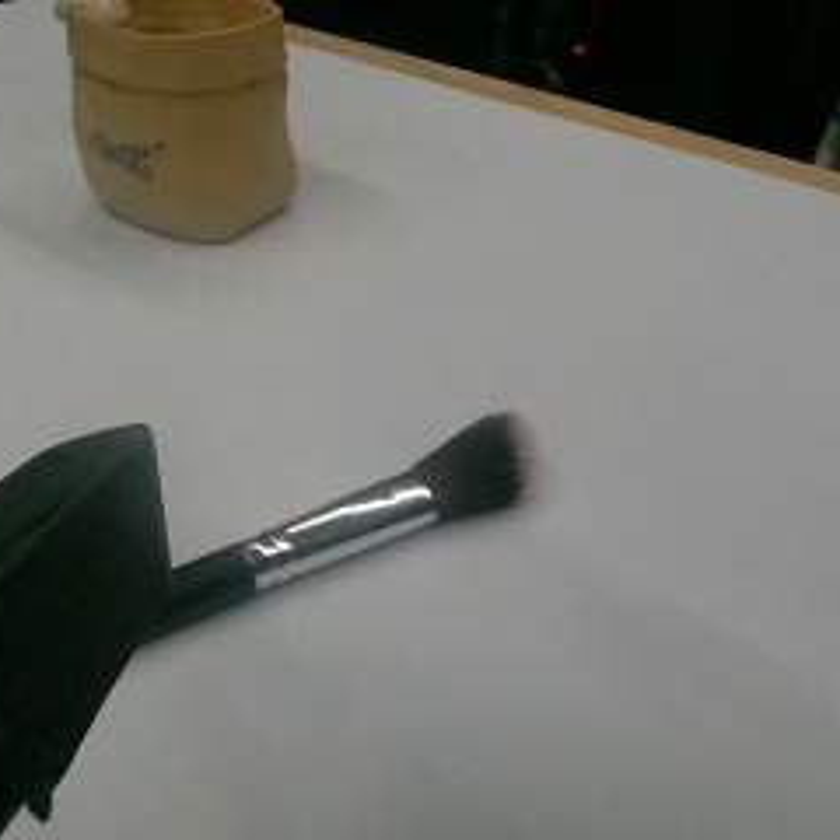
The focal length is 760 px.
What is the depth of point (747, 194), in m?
0.370
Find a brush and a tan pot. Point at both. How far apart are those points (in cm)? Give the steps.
Brush: pixel (379, 509), depth ≈ 18.3 cm
Tan pot: pixel (180, 131), depth ≈ 26.7 cm
Offset in the image plane ≈ 14.7 cm
Depth offset = 26.7 - 18.3 = 8.4 cm
Straight-line distance = sqrt(offset in the image plane^2 + depth offset^2) = sqrt(14.7^2 + 8.4^2) = 16.9 cm
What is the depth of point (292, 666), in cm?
16.1
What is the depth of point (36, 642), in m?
0.060
